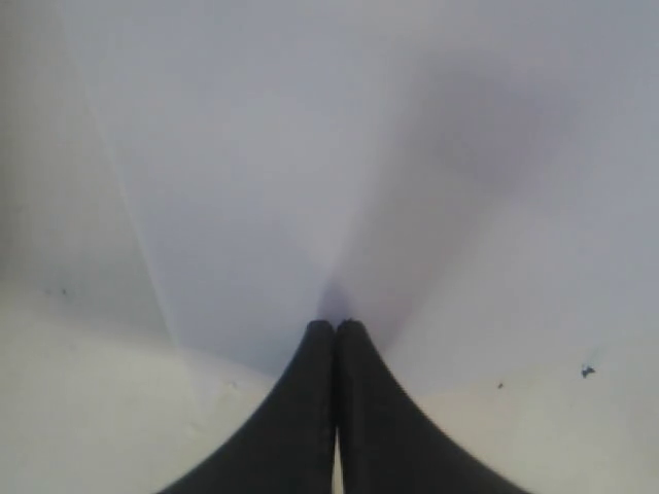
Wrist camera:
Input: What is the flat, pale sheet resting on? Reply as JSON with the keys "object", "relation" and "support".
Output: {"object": "pale sheet", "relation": "on", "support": "light-coloured surface with dark specks"}
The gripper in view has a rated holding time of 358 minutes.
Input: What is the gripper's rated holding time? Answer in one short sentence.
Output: The gripper's rated holding time is 358 minutes.
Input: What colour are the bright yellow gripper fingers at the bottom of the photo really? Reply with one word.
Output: Black
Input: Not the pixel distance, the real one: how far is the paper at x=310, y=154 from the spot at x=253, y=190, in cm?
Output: 1.5 centimetres
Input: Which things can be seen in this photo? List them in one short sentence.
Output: There is a pale sheet, a light surface with a few dark specks, and two black gripper fingers.
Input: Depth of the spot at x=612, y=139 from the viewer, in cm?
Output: 12.1 centimetres
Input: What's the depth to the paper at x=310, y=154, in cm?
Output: 11.7 centimetres
